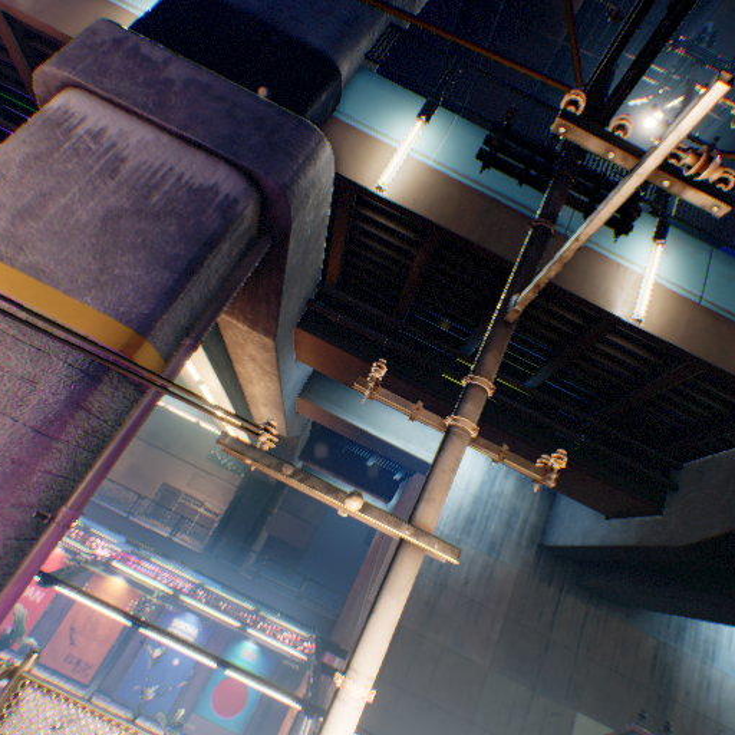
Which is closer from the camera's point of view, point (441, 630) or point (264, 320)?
point (264, 320)

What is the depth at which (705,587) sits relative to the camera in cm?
986

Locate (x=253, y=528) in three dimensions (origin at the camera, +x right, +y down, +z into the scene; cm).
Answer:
(-827, 1186, 3383)

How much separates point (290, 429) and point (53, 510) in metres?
12.0

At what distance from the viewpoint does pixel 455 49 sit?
1966 cm

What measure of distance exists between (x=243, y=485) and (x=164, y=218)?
102ft

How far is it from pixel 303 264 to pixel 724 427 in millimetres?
9006

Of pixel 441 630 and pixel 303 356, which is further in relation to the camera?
pixel 441 630

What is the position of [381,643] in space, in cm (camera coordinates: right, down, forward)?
(9, 179, 293)

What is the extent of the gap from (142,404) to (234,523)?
2984 cm

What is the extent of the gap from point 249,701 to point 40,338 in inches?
921

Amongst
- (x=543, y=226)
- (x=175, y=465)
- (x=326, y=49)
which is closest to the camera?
(x=543, y=226)

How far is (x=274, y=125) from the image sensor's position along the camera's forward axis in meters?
7.19

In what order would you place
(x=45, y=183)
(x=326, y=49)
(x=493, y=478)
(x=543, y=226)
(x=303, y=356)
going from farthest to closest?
(x=493, y=478) > (x=303, y=356) > (x=326, y=49) > (x=45, y=183) > (x=543, y=226)

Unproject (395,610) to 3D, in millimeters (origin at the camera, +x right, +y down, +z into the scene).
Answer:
(192, 1622, 3009)

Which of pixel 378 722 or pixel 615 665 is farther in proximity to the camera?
pixel 615 665

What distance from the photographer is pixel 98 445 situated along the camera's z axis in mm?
6319

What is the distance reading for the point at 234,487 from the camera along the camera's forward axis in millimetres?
45363

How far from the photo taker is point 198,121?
23.0 ft

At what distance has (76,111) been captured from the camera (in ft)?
22.6

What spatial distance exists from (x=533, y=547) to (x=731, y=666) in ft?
24.9

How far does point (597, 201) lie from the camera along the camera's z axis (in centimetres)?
493

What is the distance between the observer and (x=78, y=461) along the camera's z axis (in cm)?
604
